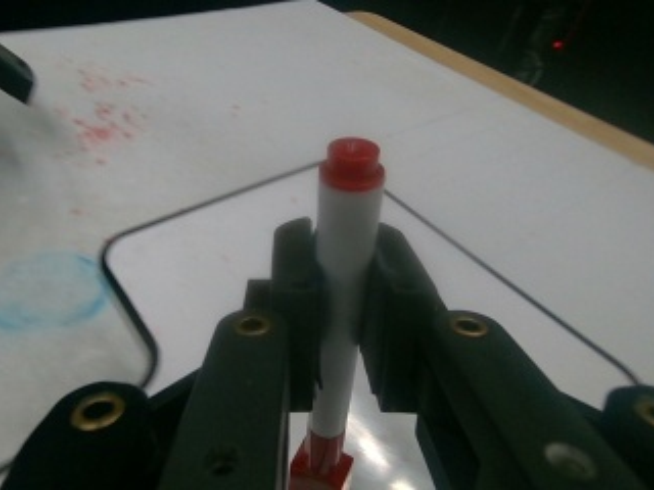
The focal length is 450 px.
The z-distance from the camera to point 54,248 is 0.202 metres.
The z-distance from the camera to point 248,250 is 0.217 metres.
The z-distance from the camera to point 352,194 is 0.078 metres.
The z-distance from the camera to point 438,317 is 0.075 metres.
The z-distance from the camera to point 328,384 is 0.100 metres.
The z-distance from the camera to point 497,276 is 0.236 metres.
